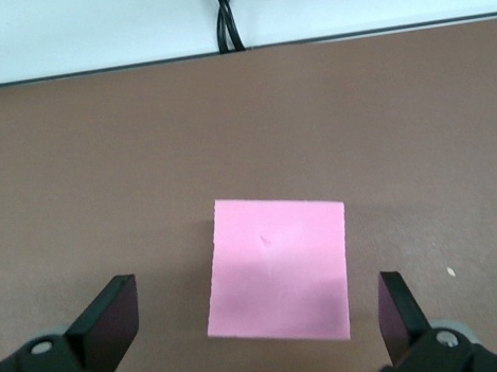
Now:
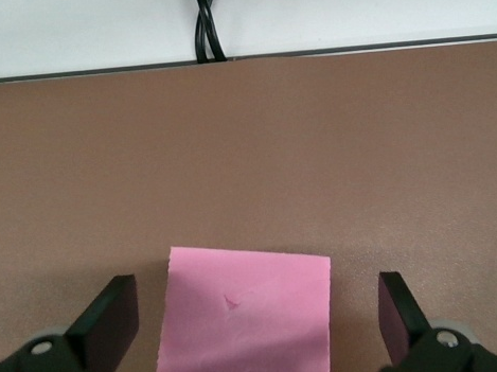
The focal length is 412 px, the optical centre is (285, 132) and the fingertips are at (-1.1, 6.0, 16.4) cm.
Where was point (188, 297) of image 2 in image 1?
[231, 237]
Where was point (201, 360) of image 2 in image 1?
[244, 294]
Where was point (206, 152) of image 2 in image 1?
[232, 130]
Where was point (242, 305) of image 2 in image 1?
[275, 242]
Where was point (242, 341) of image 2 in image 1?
[276, 272]
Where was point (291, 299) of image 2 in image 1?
[314, 237]
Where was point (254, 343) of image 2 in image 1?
[286, 275]
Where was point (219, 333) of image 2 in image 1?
[258, 266]
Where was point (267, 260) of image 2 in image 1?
[293, 207]
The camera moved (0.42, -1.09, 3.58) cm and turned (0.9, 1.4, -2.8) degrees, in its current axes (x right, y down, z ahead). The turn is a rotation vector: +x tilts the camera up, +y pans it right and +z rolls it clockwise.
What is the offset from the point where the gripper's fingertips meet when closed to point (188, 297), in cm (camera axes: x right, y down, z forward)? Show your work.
Same point in image 1: (231, 237)
Lens distortion: small
Without the rotation = (231, 237) rotated by (-0.9, -1.4, 2.8) degrees = (215, 241)
Disparity in y = 241 - 297 = -56 px
Pixels from centre = 241 - 132 = 109 px
Depth = (focal length * move down - pixels from centre * move ahead) / disparity = (412 * (-1.09) - 109 * 3.58) / (-56) = (-449.08 - 390.22) / (-56) = -839.3 / (-56) = 15.0 cm
Right of the camera = (x - centre x) * depth / focal length = (188 - 285) * 15.0 / 412 = -3.5 cm
Down from the camera = (y - centre y) * depth / focal length = (297 - 132) * 15.0 / 412 = 6.0 cm
Offset = (right, down, depth) - fingertips = (-3.5, 6.0, 15.0) - (-1.1, 6.0, 16.4) = (-2.4, 0.0, -1.4) cm
Would closing now pinch that exact spot? maybe
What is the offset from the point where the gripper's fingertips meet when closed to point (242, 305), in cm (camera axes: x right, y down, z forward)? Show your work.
Same point in image 1: (275, 242)
Lens distortion: small
Without the rotation = (275, 242) rotated by (-0.9, -1.4, 2.8) degrees = (259, 248)
Disparity in y = 248 - 305 = -57 px
Pixels from centre = 248 - 132 = 116 px
Depth = (focal length * move down - pixels from centre * move ahead) / disparity = (412 * (-1.09) - 116 * 3.58) / (-57) = (-449.08 - 415.28) / (-57) = -864.36 / (-57) = 15.2 cm
Right of the camera = (x - centre x) * depth / focal length = (242 - 285) * 15.2 / 412 = -1.6 cm
Down from the camera = (y - centre y) * depth / focal length = (305 - 132) * 15.2 / 412 = 6.4 cm
Offset = (right, down, depth) - fingertips = (-1.6, 6.4, 15.2) - (-1.1, 6.0, 16.4) = (-0.5, 0.4, -1.2) cm
Would closing now pinch that exact spot? yes
